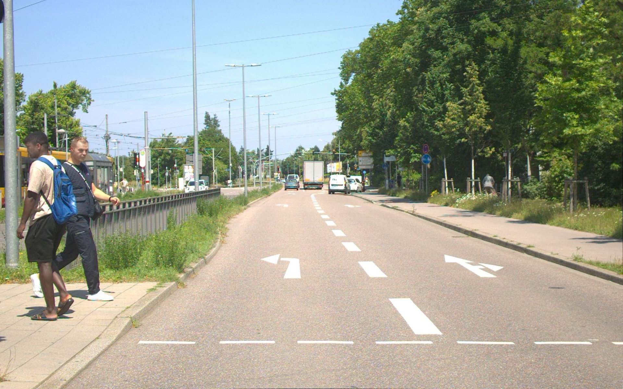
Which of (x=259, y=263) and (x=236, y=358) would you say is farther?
(x=259, y=263)

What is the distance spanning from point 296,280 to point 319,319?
14.5 ft

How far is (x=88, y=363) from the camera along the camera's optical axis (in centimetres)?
873

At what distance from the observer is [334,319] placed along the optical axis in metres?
11.7

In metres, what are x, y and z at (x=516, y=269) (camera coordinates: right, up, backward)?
(3.37, -1.28, -18.08)

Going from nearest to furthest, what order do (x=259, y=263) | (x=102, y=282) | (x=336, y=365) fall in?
(x=336, y=365)
(x=102, y=282)
(x=259, y=263)

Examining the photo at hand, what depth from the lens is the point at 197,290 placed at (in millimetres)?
14593

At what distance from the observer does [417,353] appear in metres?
9.44

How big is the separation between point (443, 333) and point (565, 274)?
699cm

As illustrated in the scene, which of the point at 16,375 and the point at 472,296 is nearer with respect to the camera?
the point at 16,375

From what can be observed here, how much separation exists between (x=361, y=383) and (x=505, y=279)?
852 centimetres

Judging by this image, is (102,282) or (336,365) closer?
(336,365)

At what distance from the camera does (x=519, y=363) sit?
8.99 m

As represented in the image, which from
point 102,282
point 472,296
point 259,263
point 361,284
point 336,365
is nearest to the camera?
point 336,365

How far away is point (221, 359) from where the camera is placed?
9123 mm

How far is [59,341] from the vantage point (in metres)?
9.72

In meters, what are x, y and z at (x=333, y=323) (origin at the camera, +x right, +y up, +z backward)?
(0.24, -1.34, -11.28)

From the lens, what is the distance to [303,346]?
32.2 ft

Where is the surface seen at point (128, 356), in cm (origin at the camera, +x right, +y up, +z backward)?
(-151, -138, -927)

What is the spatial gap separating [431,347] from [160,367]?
249 centimetres

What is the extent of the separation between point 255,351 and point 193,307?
3.27 meters

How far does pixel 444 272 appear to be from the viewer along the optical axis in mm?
17450

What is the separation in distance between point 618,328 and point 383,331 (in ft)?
7.75
